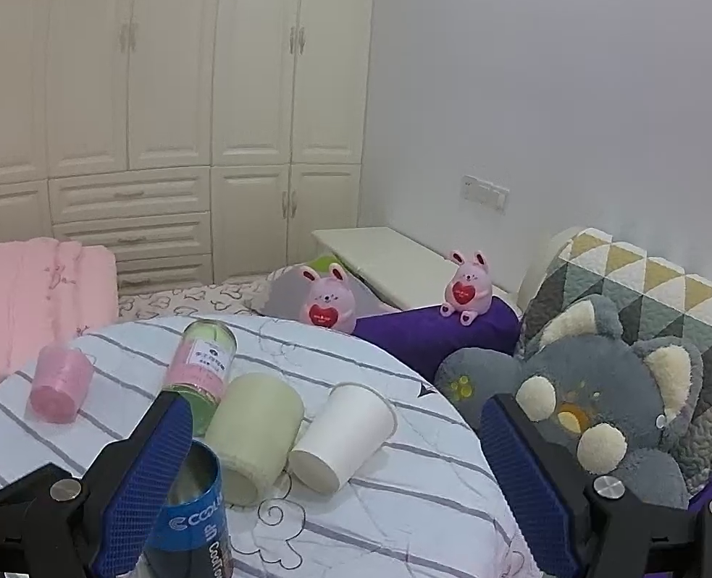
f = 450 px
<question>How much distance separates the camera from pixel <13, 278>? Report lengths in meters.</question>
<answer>Roughly 1.045 m.</answer>
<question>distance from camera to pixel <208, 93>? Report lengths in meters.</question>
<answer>Roughly 1.825 m.</answer>
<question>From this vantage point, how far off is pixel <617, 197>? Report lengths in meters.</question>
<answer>Roughly 1.015 m.</answer>
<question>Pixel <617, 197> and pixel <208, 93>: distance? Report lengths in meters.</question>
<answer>Roughly 1.712 m.</answer>
